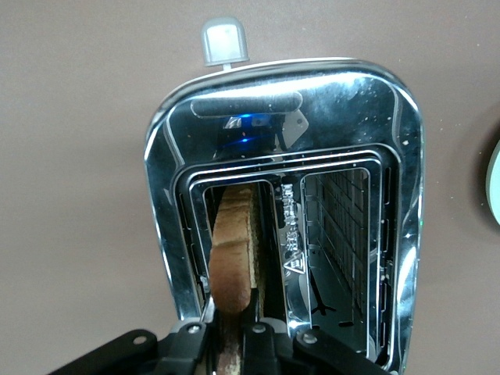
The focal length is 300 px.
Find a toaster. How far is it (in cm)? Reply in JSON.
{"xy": [323, 132], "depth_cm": 15.1}
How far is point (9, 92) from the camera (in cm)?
30.7
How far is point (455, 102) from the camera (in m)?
0.327
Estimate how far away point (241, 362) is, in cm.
9.7
